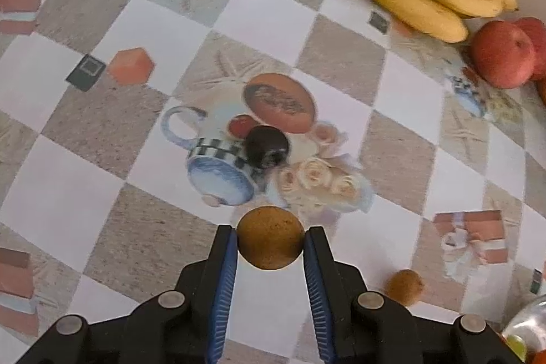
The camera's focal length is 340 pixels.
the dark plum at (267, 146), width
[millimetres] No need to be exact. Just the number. 28
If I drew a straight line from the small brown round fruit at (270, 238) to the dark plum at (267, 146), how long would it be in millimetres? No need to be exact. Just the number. 84
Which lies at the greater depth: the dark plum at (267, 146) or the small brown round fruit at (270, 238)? dark plum
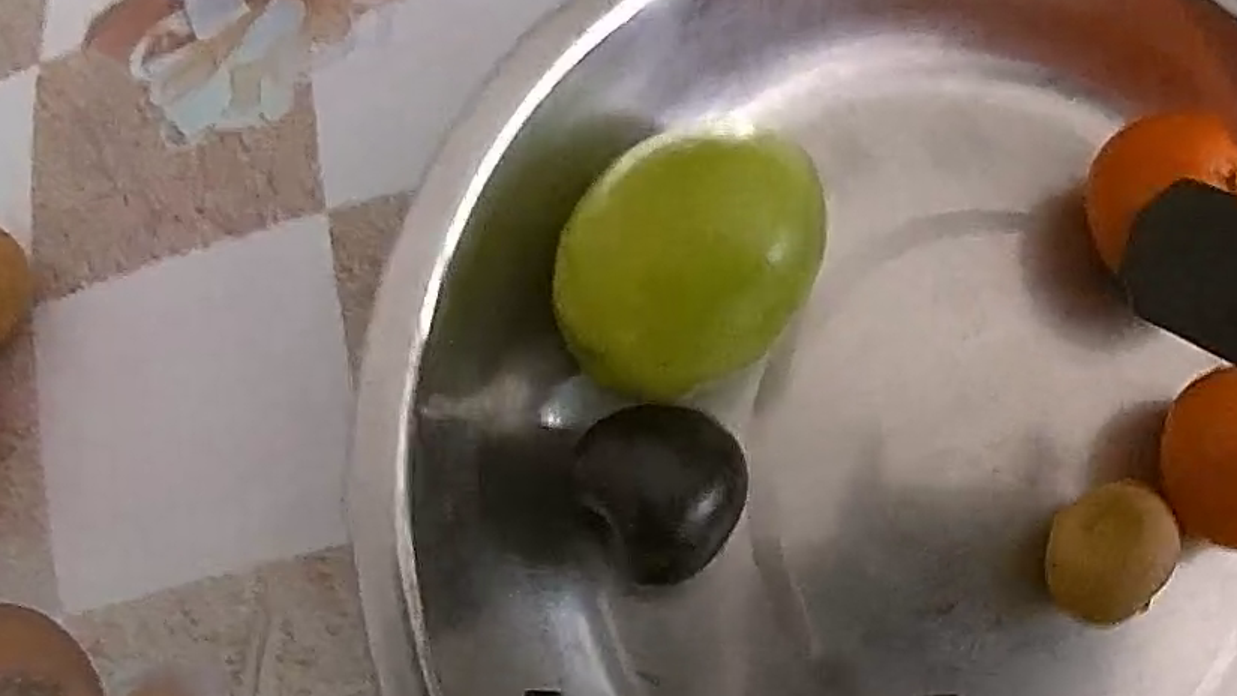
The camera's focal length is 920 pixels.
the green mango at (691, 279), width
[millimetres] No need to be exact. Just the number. 37
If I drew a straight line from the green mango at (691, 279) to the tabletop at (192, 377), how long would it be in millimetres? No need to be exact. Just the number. 95
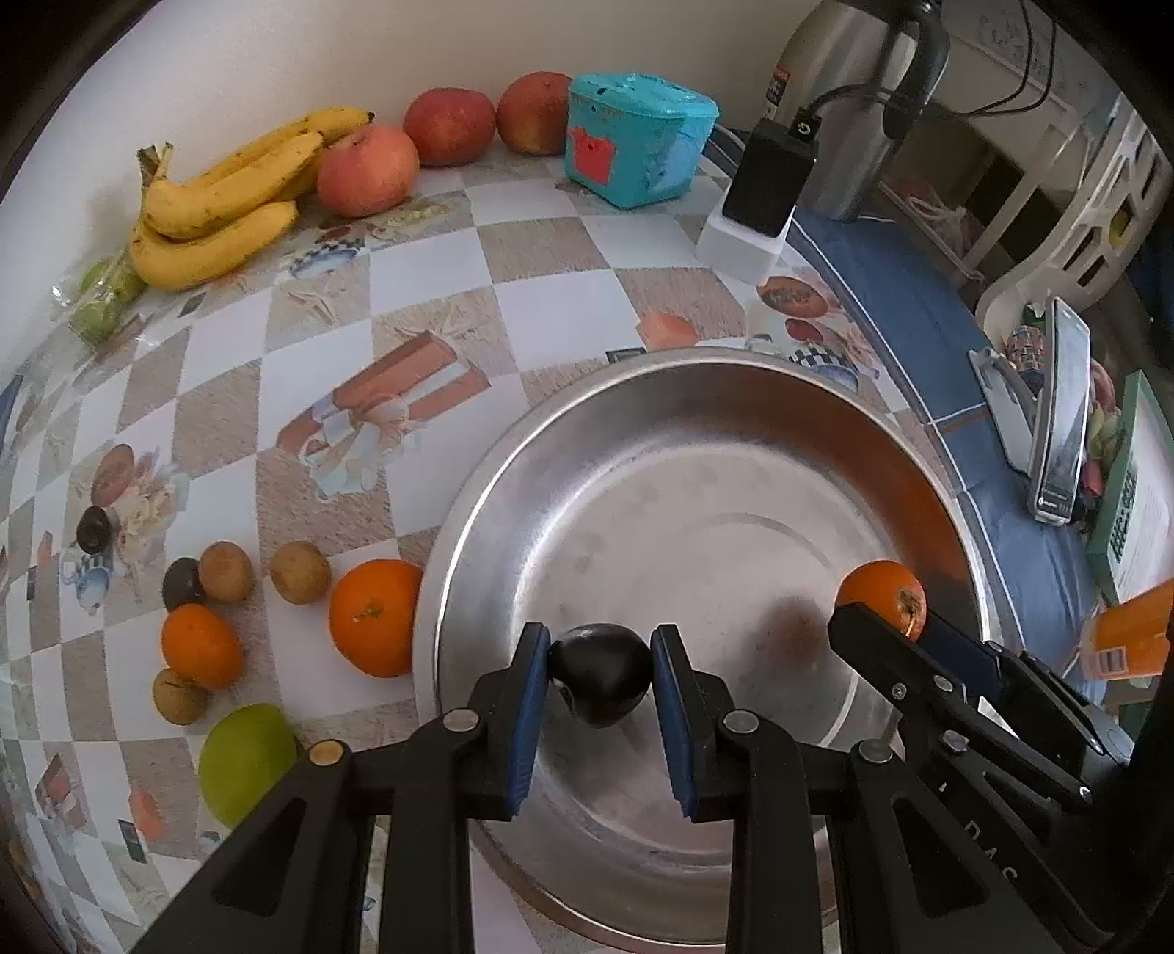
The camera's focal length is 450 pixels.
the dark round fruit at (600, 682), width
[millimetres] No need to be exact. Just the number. 27
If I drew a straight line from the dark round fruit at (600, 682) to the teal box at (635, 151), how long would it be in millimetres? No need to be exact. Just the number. 284
